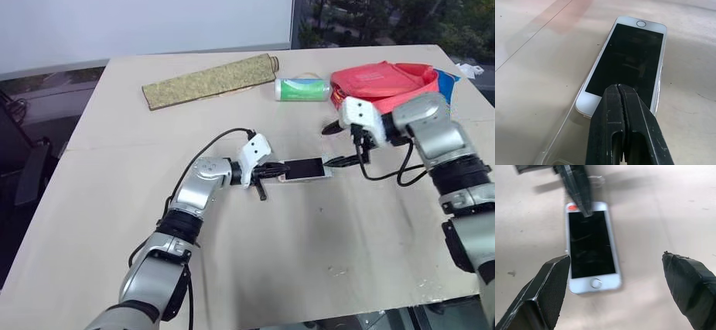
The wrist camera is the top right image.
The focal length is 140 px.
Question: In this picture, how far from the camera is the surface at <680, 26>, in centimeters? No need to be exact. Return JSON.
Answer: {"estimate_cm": 17}

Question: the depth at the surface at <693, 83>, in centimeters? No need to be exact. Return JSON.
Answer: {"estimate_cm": 12}

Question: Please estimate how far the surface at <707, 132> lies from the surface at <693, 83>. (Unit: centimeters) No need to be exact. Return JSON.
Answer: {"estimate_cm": 4}

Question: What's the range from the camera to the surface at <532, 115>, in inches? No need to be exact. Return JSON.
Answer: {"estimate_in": 4}

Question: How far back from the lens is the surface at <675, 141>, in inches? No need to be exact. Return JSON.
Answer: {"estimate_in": 4}

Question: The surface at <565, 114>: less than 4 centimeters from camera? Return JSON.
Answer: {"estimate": false}

